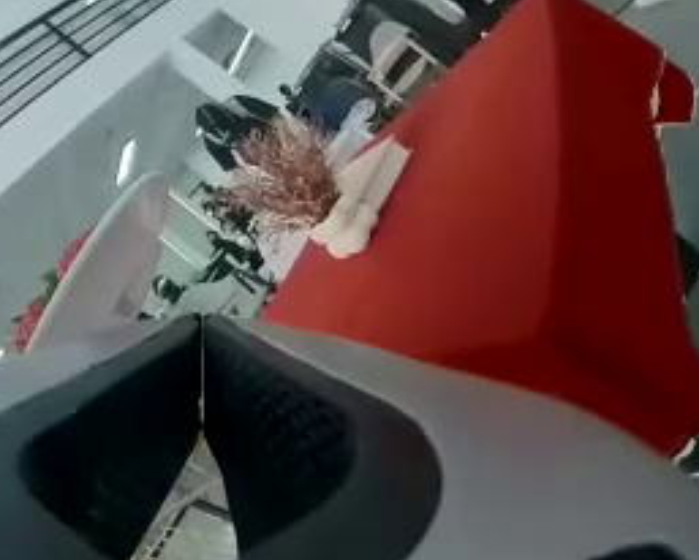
> which is nearer, the spot at pixel (344, 303) or the spot at pixel (85, 25)
the spot at pixel (344, 303)
> Tell me how far it is between the spot at pixel (422, 175) and the spot at pixel (85, 25).
4.13 m
> So how far away from us is the spot at pixel (335, 99) in this picture?
2.99 m
> i need the depth for the spot at pixel (422, 47)
2.38 m
> what is distance of the spot at pixel (159, 17) to the camera
3.21 m
> Nearer to camera: the spot at pixel (224, 33), or the spot at pixel (422, 175)?
the spot at pixel (422, 175)
